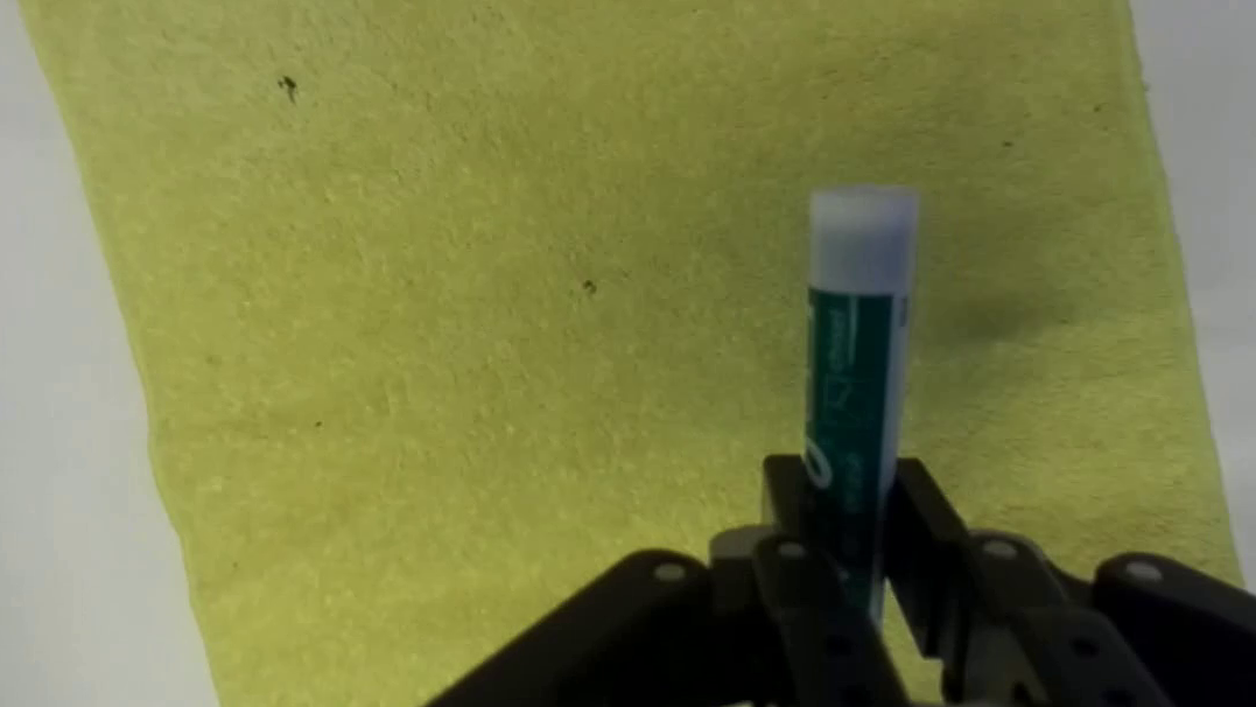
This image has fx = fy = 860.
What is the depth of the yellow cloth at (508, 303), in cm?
26.0
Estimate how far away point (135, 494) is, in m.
0.28
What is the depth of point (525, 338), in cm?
26.0
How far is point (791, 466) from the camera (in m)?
0.16
